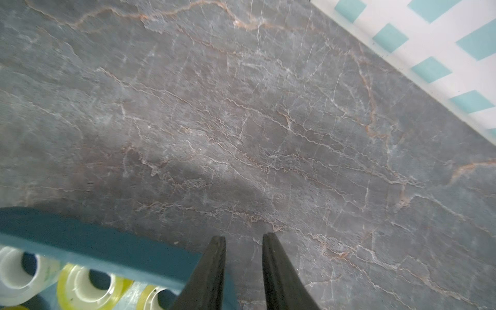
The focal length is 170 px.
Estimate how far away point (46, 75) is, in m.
0.167
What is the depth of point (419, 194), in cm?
17.9
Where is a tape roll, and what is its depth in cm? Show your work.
Location: (78, 296)
Edge pixels: (57, 284), (119, 299)
Apparent size = sqrt((119 - 57)^2 + (299 - 284)^2) = 64 px
Real size: about 4.7 cm
Depth = focal length * real size / apparent size = 170 * 4.7 / 64 = 12.5 cm
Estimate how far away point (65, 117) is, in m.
0.164
